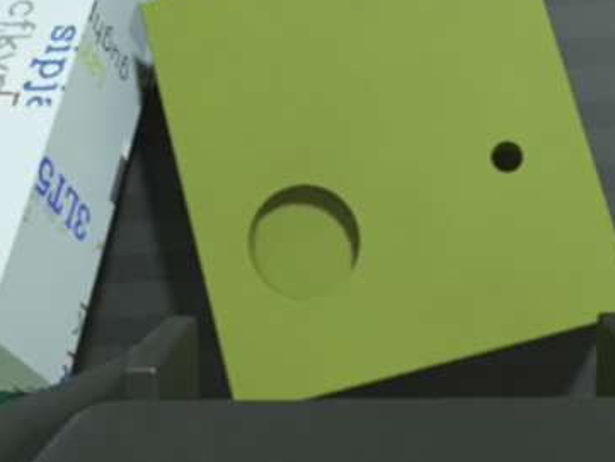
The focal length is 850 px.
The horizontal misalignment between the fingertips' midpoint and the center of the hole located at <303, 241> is 42 millimetres.
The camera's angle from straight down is 12 deg.
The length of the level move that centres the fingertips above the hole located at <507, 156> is 54 millimetres.
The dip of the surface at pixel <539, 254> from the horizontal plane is 0 deg.
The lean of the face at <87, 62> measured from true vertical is 0 deg.
